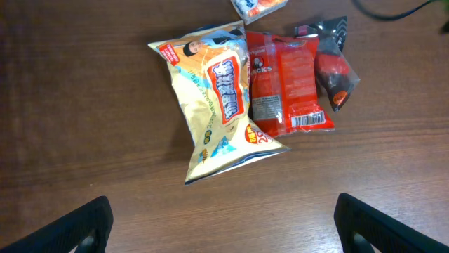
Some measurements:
**Work out where to send the fingers, relative to themselves, to reach the snack bag at pixel x=206, y=55. In inches, please. Format: JSON Use signs: + is right and down and forward.**
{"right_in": -0.9, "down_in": -1.1, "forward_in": 8.8}

**Would the hand remain short of the packet at pixel x=337, y=77 following a 6in forward move along its axis? Format: JSON**
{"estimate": true}

**how far is the packet at pixel x=337, y=77 off the gripper centerline, left or right? In inches, please. Format: JSON Positive means right.**
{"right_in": 6.4}

